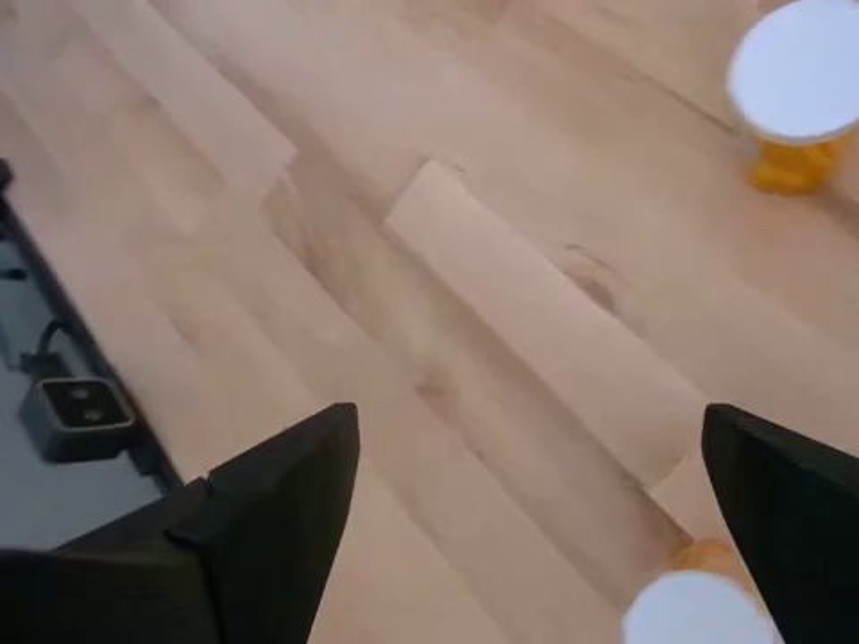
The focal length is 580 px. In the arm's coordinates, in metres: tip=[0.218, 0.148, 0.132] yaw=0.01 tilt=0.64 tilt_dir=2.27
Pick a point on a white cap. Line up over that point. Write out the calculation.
White cap: at (818, 52)
Going straight down, the gripper lands at: (660, 407)
Gap right in the picture ≈ 0.060 m
Gap up in the picture ≈ 0.108 m
Picture right, in the arm's axes = (cos(yaw), sin(yaw)) = (cos(0.01), sin(0.01)) = (1.000, 0.010)
Picture up, in the arm's axes = (-sin(yaw), cos(yaw)) = (-0.010, 1.000)
Move = gap right × picture right + gap up × picture up = 0.060 × (1.000, 0.010) + 0.108 × (-0.010, 1.000) = (0.059, 0.109) m
Goal = tip + move = (0.218, 0.148) + (0.059, 0.109) = (0.277, 0.257) m
Length of the move = √(0.059² + 0.109²) = 0.124 m
Lined up before moving (within 0.02 m)? 0.124 ≥ 0.02, so no
